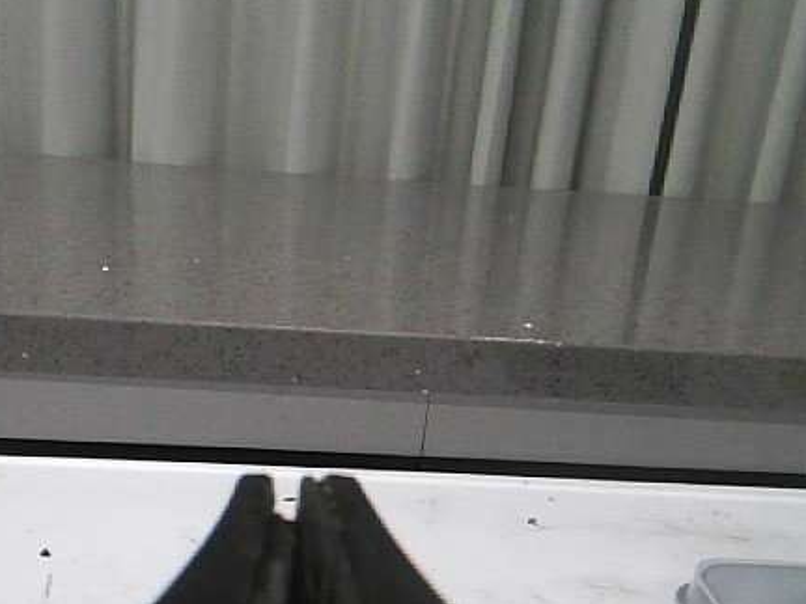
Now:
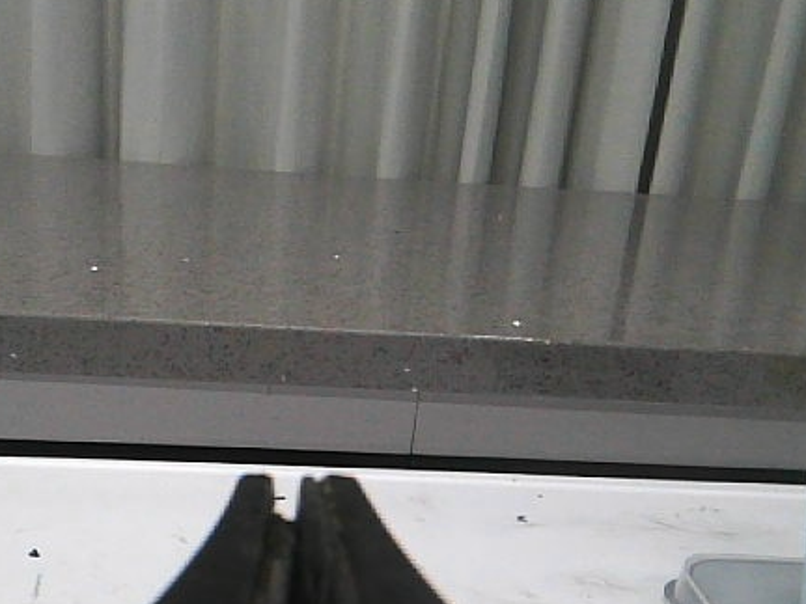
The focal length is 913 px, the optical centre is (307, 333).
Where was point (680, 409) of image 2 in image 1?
[692, 412]
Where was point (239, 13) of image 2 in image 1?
[251, 16]
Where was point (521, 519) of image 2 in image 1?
[532, 522]
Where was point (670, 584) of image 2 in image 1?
[683, 588]
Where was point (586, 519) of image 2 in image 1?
[598, 522]
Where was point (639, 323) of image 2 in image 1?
[651, 325]
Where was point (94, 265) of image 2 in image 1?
[105, 266]
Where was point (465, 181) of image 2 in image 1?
[476, 183]
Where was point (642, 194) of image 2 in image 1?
[654, 196]
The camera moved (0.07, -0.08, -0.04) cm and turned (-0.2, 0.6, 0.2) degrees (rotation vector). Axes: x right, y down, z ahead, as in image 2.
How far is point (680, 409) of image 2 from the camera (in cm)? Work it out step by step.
In image 1: (692, 412)
Lens distortion: small
Corrected for the turn = (692, 412) rotated by (0.2, -0.6, -0.2) degrees = (681, 407)
Shift in y = 407 - 409 = -2 px, too small to triangulate
Estimated depth: about 59.8 cm
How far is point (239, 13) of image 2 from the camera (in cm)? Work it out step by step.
In image 1: (251, 16)
Lens distortion: small
Corrected for the turn = (251, 16) rotated by (0.2, -0.6, -0.2) degrees = (240, 12)
Shift in x = 240 - 239 = 1 px, too small to triangulate
Estimated depth: about 111.9 cm
